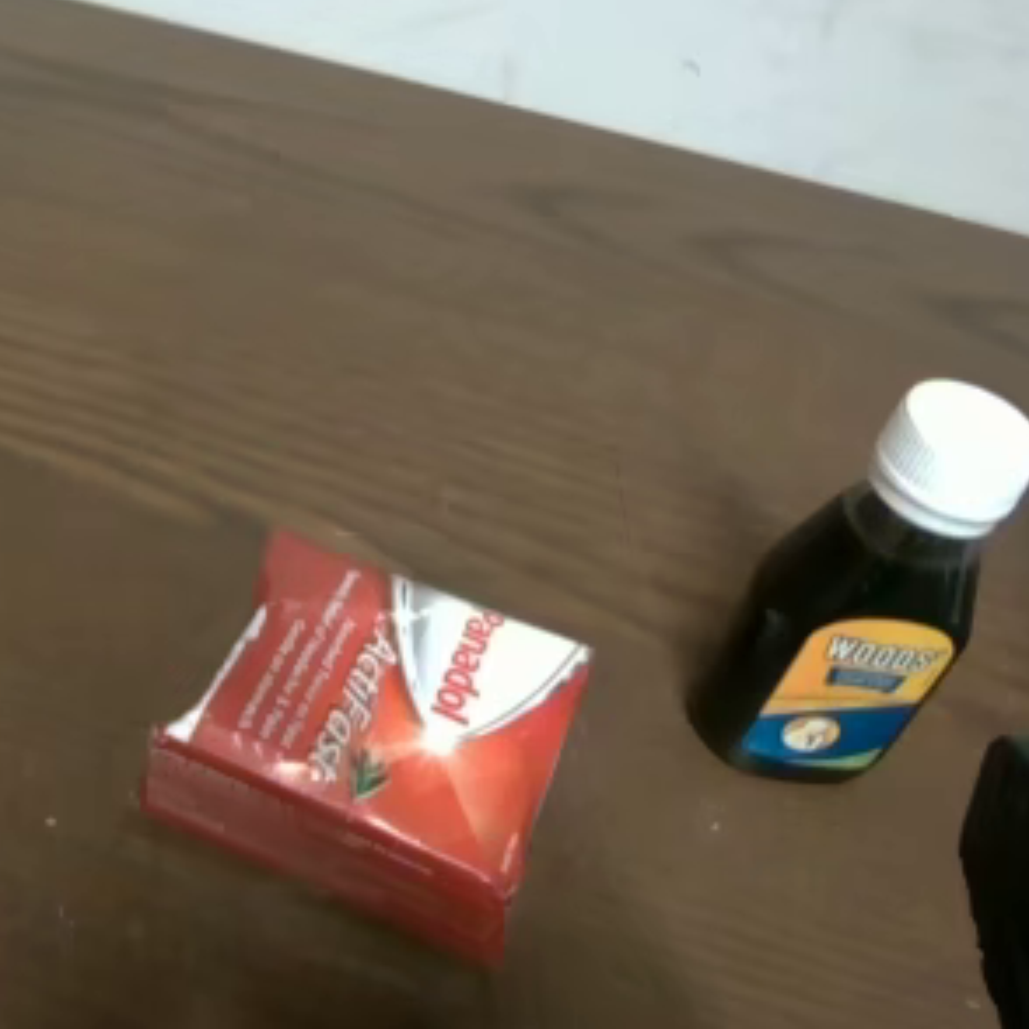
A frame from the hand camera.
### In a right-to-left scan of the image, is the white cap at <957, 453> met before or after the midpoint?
before

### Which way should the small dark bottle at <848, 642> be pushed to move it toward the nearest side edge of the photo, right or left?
right

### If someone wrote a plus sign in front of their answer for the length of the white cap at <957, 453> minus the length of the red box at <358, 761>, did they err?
yes

